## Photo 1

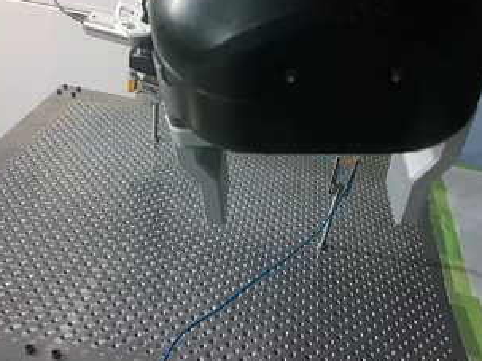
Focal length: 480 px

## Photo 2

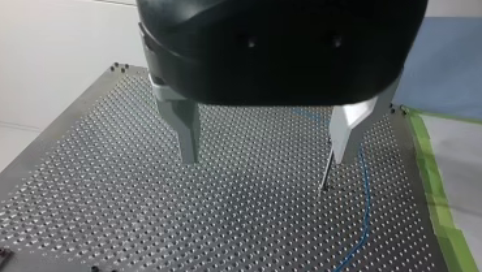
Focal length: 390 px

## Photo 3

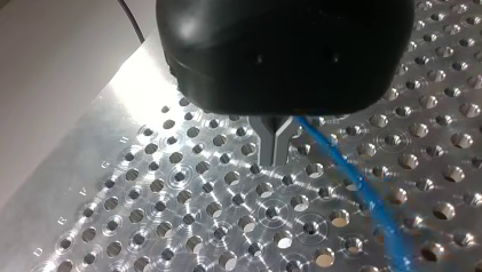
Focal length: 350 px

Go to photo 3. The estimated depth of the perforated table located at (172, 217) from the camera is 19 cm.
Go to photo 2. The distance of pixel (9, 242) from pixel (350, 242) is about 54 cm.
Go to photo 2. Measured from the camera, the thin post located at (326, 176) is 75 cm away.
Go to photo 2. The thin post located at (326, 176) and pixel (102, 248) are 41 cm apart.
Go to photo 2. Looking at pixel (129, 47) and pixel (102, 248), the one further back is pixel (129, 47).
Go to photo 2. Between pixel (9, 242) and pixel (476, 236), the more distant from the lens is pixel (476, 236).
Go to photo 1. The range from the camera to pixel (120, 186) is 83 cm.
